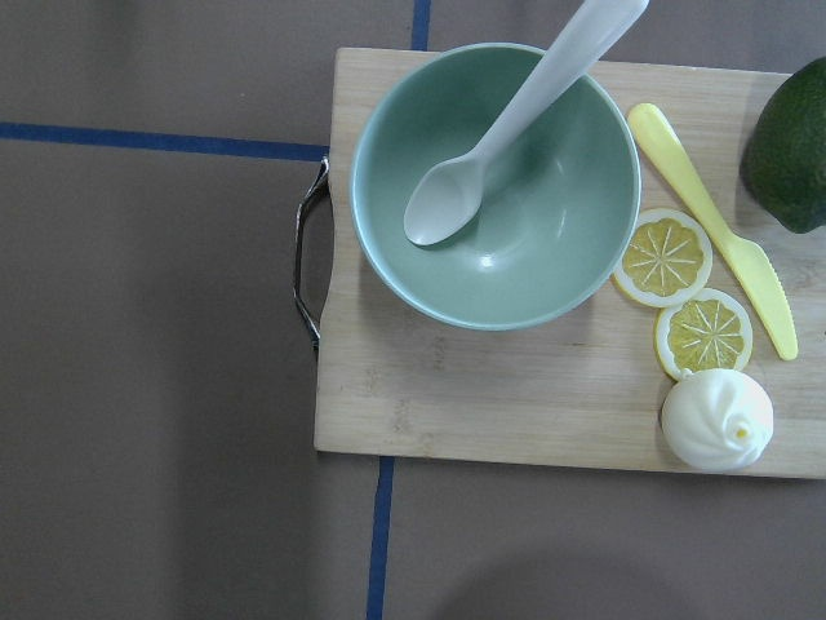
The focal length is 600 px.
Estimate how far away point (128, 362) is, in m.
0.363
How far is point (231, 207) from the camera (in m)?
0.362
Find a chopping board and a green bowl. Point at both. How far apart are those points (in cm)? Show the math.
Chopping board: pixel (565, 393), depth ≈ 35.7 cm
Green bowl: pixel (546, 239), depth ≈ 32.5 cm
Offset across the image ≈ 9.0 cm
Depth offset = 35.7 - 32.5 = 3.2 cm
Total distance = √(offset across the image² + depth offset²) = √(9.0² + 3.2²) = 9.6 cm
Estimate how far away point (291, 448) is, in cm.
36.4
